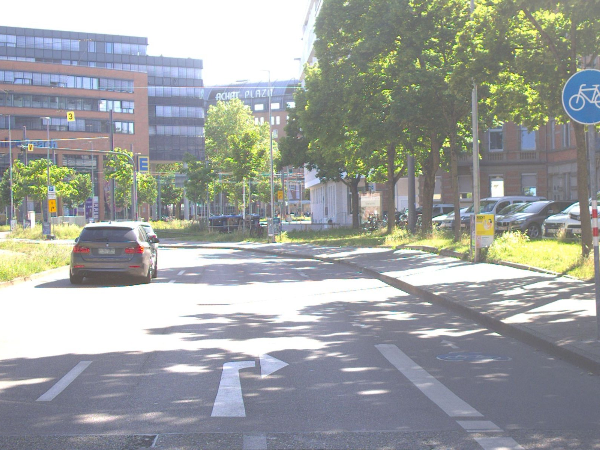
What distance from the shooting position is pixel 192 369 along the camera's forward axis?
13.0 m

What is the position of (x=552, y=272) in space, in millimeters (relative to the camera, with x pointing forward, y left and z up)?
(27037, -5312, -1005)

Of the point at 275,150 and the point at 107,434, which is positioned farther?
the point at 275,150

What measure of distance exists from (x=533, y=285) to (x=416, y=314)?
4122 millimetres

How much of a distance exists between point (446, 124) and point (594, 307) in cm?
2459

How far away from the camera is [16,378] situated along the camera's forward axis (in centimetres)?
1234

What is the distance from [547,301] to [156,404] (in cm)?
1063

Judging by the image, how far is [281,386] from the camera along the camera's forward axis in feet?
38.6

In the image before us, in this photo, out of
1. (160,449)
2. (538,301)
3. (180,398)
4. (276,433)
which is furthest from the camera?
(538,301)

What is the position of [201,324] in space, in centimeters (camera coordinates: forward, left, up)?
(1862, 143, -144)

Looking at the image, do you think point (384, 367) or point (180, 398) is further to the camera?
point (384, 367)

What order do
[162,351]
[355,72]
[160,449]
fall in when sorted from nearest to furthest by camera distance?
1. [160,449]
2. [162,351]
3. [355,72]

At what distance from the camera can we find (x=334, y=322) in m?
18.9

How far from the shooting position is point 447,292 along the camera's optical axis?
933 inches

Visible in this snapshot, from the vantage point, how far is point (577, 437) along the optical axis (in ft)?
29.4

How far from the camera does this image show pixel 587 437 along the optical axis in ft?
29.4

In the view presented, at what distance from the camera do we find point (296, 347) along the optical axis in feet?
50.0

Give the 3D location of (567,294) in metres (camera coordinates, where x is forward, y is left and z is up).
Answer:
(21.21, -4.42, -1.14)

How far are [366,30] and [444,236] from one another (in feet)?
32.4

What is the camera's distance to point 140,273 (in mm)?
28178

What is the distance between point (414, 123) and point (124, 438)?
32.7 metres

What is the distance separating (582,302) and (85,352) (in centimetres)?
823

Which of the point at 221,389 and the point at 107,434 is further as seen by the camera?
the point at 221,389
